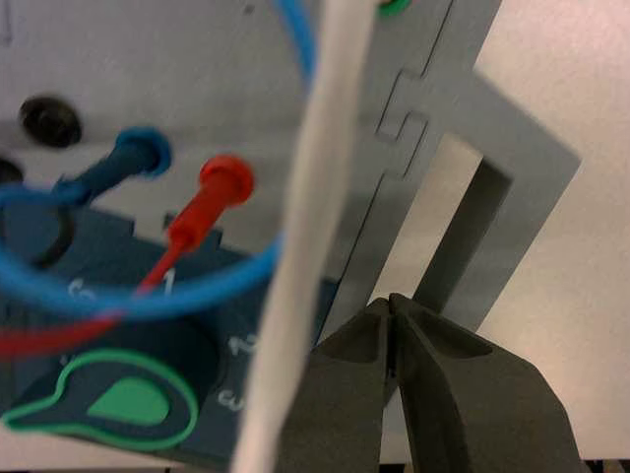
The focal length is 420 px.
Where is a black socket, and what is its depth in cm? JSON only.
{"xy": [50, 120], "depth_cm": 11.6}
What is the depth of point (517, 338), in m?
0.255
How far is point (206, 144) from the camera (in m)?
0.119
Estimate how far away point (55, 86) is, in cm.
11.3
